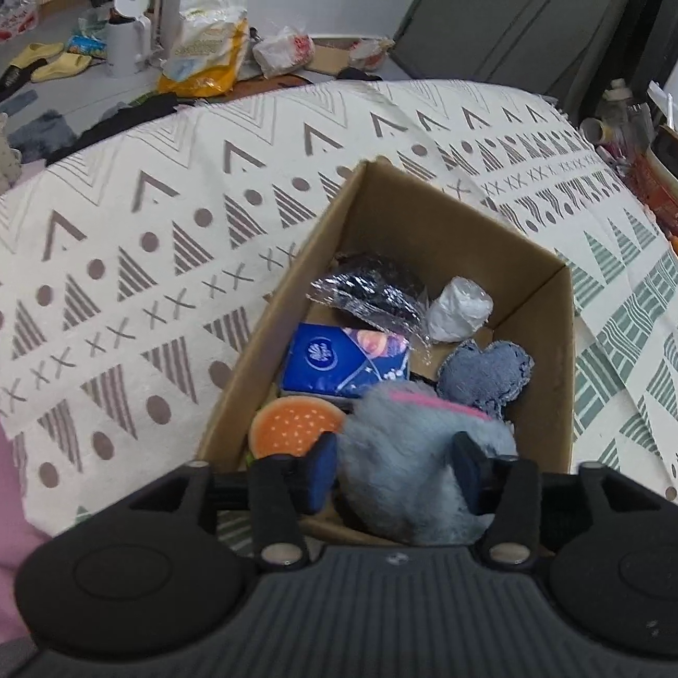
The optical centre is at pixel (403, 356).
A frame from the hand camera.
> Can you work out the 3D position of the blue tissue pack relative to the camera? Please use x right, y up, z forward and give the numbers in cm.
(-3.6, -0.9, 22.2)
